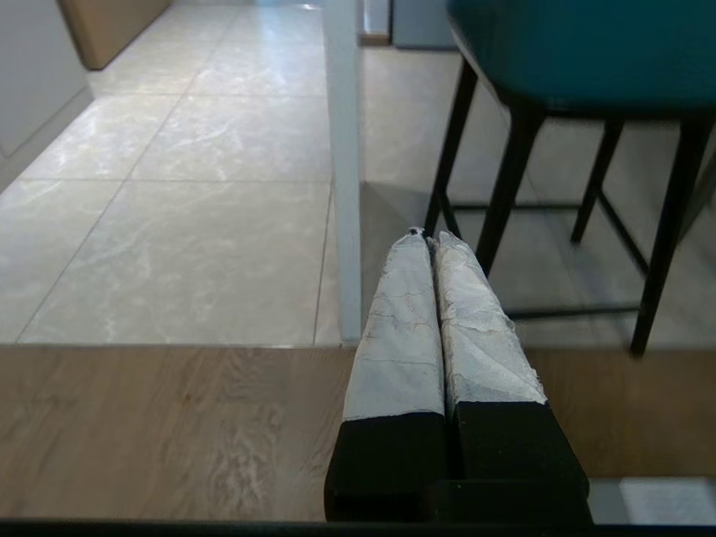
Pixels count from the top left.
<question>What depth would a depth sensor at the camera report for point 188,253? (Unit: feet) Leave out the unit.</question>
<answer>4</answer>
<question>depth of point 103,165
(Unit: feet) Leave out the unit.</question>
<answer>5</answer>
<question>How far off is point 617,169 from whoever took this picture? (Unit: feet) Leave out the unit.</question>
<answer>5</answer>
<question>Which is more close to camera, point 186,111 or point 201,476?</question>
<answer>point 201,476</answer>
<question>How far is point 617,169 away from point 127,133? (Unit: feet) Leave out the unit.</question>
<answer>6</answer>
